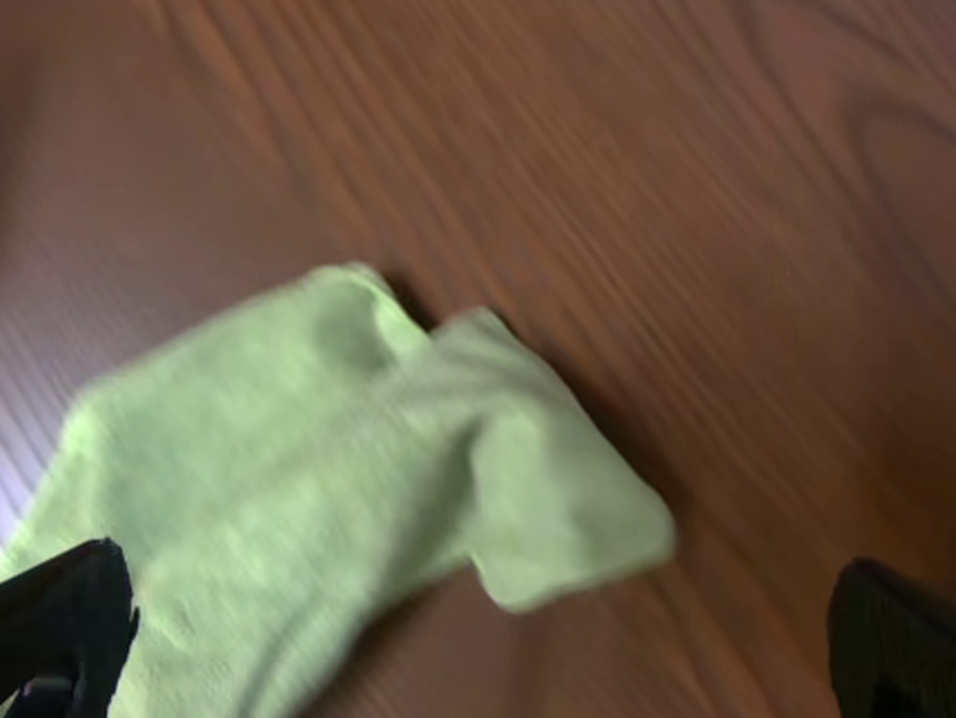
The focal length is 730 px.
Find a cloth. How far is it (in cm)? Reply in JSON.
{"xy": [306, 473], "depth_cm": 21.8}
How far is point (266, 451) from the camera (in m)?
0.273
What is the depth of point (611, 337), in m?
0.315
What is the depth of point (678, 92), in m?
0.341
